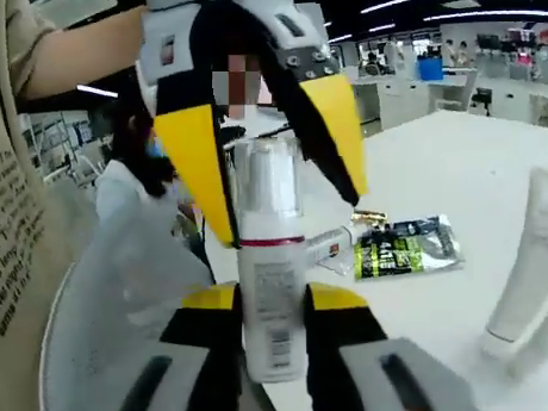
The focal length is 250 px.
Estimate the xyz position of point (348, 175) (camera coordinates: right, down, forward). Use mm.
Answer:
(24, -9, 79)

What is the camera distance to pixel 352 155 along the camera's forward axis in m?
0.079

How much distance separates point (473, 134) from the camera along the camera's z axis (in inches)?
24.64

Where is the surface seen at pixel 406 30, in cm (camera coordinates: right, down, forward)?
(290.5, -366.5, 384.1)

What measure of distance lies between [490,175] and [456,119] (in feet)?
1.870

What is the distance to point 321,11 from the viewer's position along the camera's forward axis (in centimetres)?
364.0

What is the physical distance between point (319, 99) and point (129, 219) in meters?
0.320

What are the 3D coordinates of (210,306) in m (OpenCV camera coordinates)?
(-0.025, 0.040, 0.090)

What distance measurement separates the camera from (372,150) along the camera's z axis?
706 mm

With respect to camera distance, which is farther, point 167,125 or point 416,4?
point 416,4

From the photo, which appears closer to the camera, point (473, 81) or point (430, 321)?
point (430, 321)

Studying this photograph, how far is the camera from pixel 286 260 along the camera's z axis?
0.099m

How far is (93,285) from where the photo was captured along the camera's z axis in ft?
0.637

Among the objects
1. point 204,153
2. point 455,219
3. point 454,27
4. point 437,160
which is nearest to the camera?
point 204,153

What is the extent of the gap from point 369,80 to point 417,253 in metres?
3.336

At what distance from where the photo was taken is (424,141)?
2.205 feet

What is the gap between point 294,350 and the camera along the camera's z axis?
103 mm

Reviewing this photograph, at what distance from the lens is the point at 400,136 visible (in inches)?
29.77

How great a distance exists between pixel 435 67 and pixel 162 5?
314.2 cm

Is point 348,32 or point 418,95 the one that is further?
point 348,32

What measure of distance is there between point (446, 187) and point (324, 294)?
0.468 metres

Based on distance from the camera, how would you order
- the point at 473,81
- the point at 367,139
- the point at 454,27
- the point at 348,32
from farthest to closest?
the point at 348,32, the point at 454,27, the point at 473,81, the point at 367,139

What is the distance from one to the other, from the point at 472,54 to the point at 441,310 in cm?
542.0
